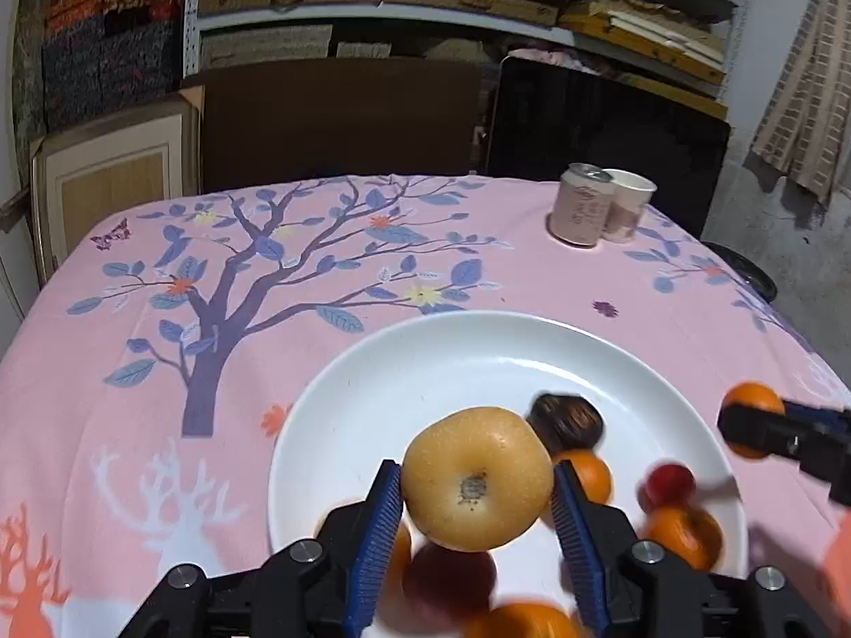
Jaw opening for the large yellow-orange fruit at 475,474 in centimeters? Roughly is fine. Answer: ~4cm
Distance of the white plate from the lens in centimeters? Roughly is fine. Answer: ~27cm
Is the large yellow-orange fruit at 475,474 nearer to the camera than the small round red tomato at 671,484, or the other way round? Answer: The large yellow-orange fruit
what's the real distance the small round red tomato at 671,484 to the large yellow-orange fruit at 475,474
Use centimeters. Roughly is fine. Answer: ~16cm
